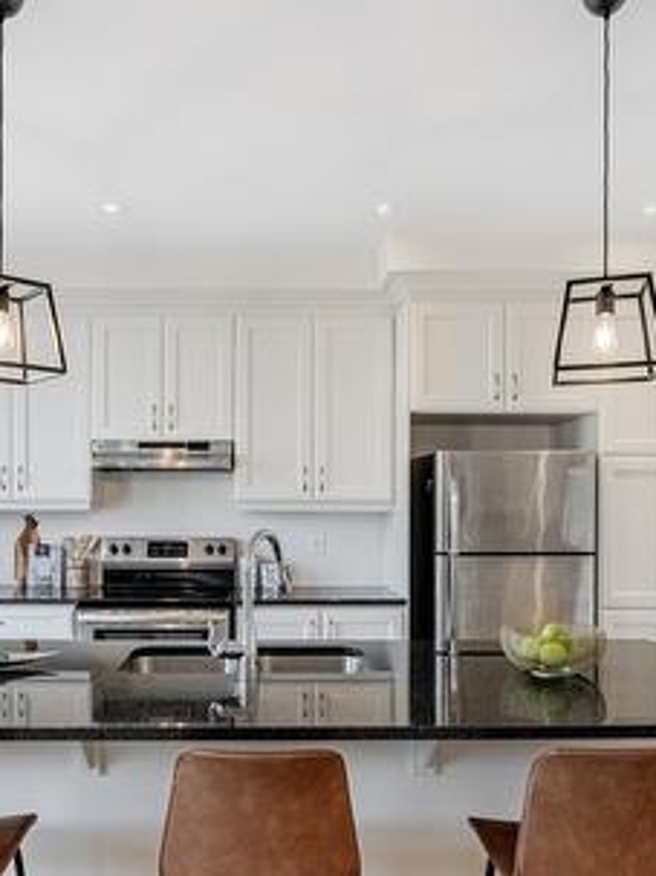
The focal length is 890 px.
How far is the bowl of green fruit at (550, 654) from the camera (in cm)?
227.7
